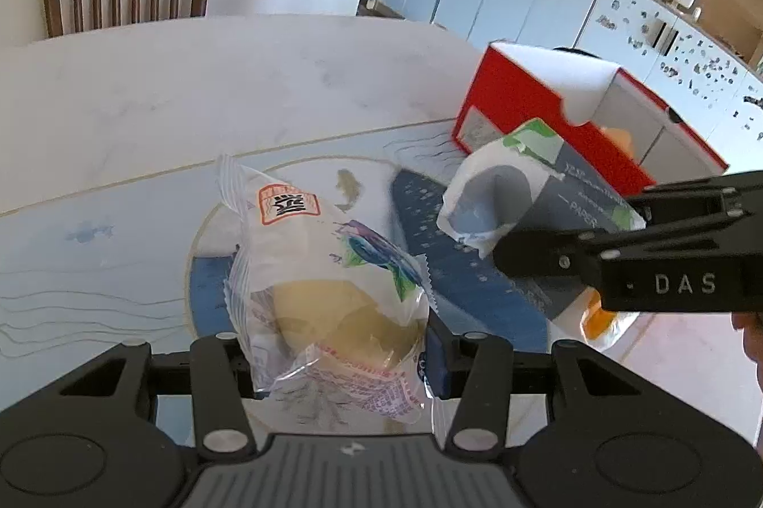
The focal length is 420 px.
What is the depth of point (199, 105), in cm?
35.9
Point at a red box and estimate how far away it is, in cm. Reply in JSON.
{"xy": [581, 95], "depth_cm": 46.9}
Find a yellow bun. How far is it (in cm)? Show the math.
Location: (328, 313)
Opposite edges: (337, 356), (352, 284)
Span in the image = √((352 - 337)² + (356 - 284)²) = 74 px
True span ≈ 2.0 cm
Depth = focal length · true span / span in the image = 420 · 2.0 / 74 = 11.4 cm
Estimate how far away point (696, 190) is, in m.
0.157
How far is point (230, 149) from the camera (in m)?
0.324
